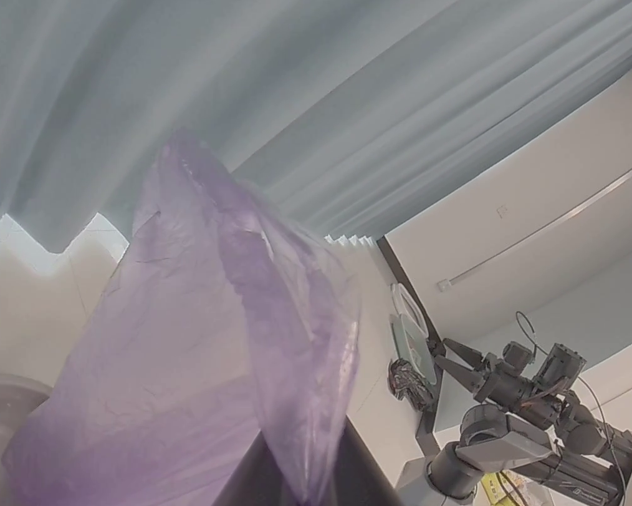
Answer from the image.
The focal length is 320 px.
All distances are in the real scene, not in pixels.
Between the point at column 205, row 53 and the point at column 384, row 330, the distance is 1.7 meters.
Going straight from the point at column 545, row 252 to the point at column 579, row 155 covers 0.7 meters.
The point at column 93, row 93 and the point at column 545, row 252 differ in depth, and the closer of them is the point at column 93, row 93.
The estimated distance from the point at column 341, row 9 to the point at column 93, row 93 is 0.4 meters.
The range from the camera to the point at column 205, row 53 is 0.3 meters.
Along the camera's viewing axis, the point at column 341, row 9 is 0.4 meters out.
